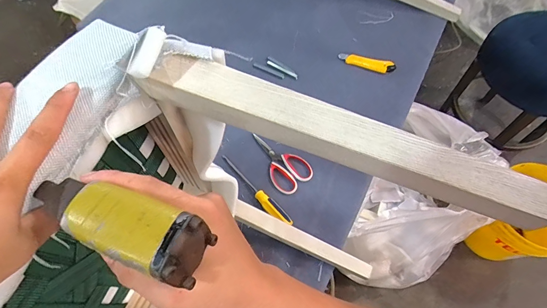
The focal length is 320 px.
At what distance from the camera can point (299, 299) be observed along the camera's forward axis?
0.936 ft

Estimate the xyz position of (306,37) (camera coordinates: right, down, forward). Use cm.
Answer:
(10.4, -36.9, 103.0)

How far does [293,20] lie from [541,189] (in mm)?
946

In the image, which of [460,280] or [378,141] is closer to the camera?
[378,141]

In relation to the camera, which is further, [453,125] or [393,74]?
[453,125]

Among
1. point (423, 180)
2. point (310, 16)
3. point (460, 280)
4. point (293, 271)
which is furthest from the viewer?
point (460, 280)

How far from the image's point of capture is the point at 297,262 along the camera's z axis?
71.6cm

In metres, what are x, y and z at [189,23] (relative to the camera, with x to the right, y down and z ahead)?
(-0.308, -0.480, 1.196)

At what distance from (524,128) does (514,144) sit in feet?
0.494

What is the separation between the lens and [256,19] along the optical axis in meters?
1.135

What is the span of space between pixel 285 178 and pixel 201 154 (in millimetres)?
344

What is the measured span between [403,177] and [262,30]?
38.70 inches

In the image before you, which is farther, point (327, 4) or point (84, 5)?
point (84, 5)

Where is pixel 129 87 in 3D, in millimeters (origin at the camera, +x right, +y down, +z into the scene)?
(-139, -64, 313)

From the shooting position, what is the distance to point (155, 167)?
0.532m

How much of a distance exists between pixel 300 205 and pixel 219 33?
2.420 feet

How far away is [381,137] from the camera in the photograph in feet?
0.873

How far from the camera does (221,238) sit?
25.4 cm

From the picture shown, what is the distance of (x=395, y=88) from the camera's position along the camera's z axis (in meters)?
0.943

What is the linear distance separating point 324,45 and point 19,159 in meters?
0.902

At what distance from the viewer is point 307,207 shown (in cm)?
77.3

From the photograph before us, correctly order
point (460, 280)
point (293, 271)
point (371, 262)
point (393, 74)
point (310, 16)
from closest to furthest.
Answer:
point (293, 271) → point (393, 74) → point (310, 16) → point (371, 262) → point (460, 280)

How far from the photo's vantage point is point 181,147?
0.481 meters
